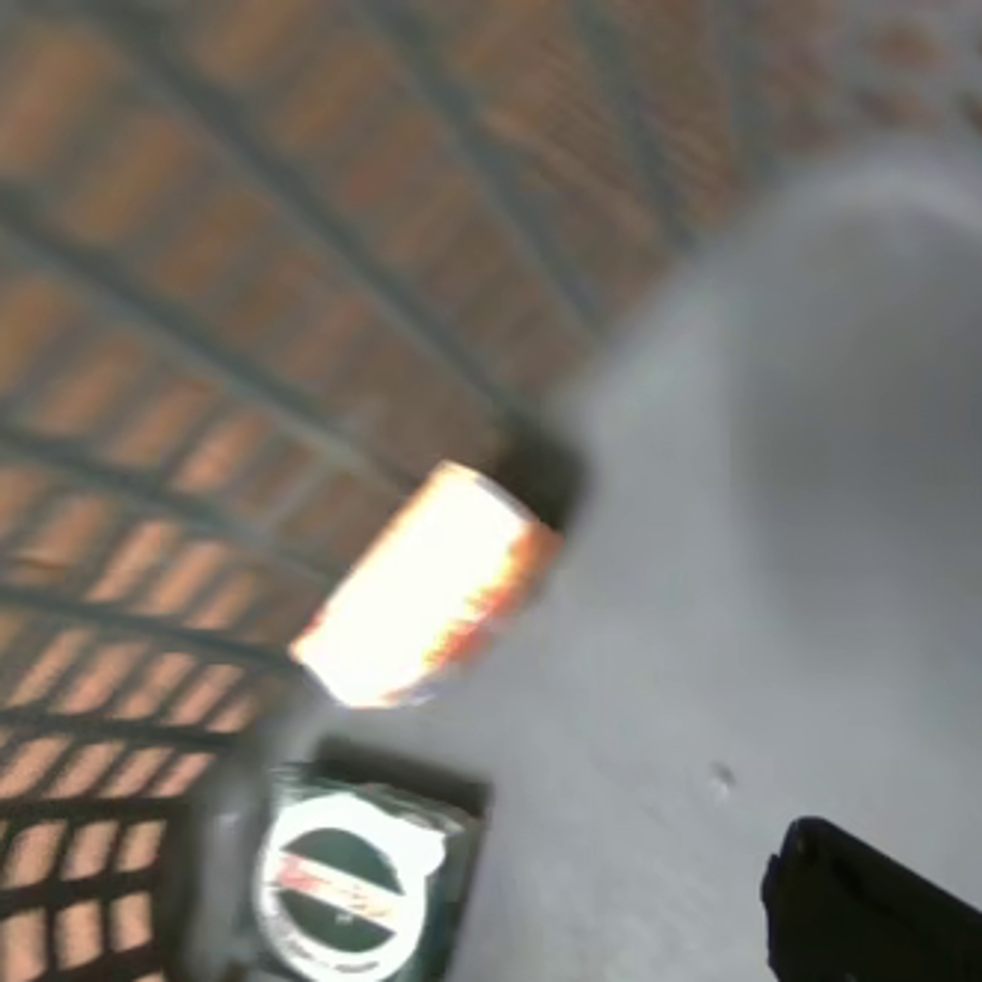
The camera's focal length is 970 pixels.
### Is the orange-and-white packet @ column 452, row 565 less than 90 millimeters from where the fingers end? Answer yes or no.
no

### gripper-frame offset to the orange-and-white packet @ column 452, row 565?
right 27 millimeters / down 54 millimeters / forward 169 millimeters

